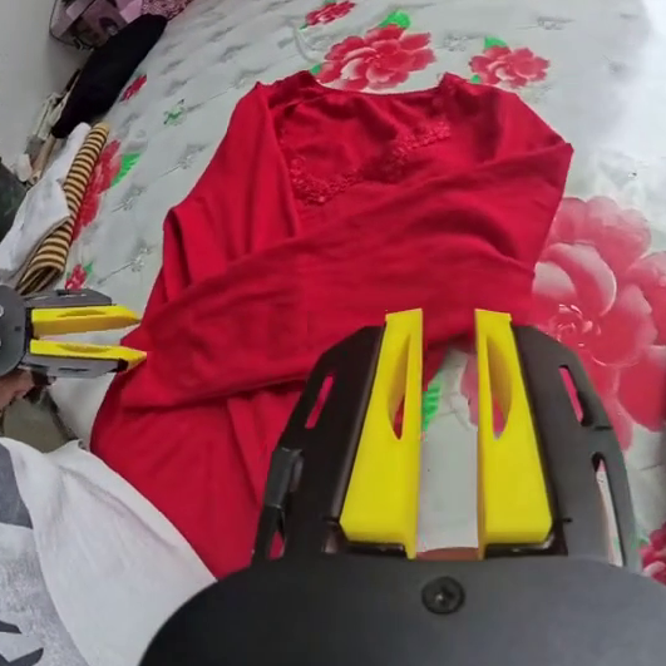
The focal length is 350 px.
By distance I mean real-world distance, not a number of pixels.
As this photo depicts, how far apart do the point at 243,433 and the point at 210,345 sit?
80mm

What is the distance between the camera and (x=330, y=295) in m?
0.26

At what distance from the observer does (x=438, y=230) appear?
0.23 m

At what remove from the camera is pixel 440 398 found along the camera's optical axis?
8.63 inches

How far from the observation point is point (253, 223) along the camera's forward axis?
1.030 feet

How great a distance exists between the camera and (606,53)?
0.693 feet

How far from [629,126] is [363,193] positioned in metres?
0.24

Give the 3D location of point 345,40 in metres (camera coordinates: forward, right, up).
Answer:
(0.355, -0.008, 0.361)

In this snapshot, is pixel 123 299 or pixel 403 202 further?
pixel 123 299

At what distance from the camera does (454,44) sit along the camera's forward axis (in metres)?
0.29

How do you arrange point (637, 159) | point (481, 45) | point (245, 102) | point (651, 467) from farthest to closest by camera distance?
point (245, 102) → point (481, 45) → point (637, 159) → point (651, 467)

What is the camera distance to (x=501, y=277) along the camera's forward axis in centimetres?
20.8

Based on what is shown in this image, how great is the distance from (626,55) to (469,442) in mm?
407

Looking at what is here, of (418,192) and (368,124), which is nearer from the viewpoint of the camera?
(418,192)

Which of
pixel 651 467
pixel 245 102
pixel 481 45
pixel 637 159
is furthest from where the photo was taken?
pixel 245 102

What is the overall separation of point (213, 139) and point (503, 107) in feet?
1.10

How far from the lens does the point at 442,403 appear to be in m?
0.22

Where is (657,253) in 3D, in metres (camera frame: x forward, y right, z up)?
(0.169, 0.221, 0.056)

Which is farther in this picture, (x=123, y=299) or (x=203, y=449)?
(x=123, y=299)

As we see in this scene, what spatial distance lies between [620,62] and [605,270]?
249 mm

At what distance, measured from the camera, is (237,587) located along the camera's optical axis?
0.166ft

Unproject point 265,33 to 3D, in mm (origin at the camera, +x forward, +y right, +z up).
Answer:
(439, -138, 457)

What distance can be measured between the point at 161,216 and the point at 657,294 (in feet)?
1.64
